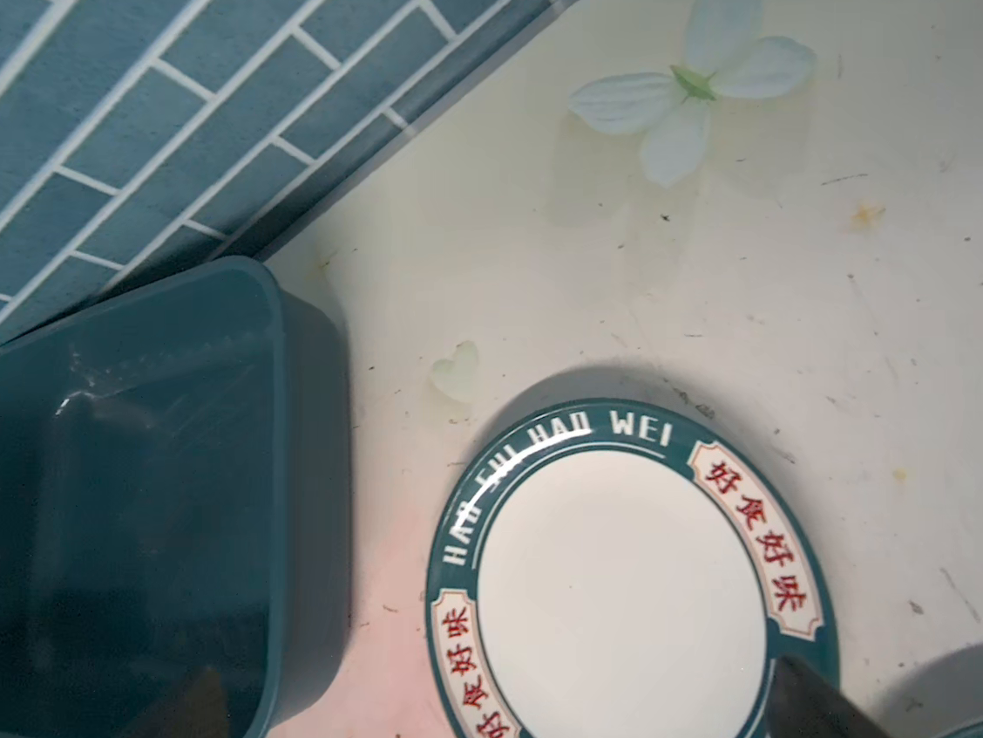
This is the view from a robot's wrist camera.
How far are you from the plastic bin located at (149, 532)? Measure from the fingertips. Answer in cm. 42.7 cm
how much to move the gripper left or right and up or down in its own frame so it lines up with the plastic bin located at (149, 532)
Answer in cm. 24.8 cm to the left / 22.0 cm down
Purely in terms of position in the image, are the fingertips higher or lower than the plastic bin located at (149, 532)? lower
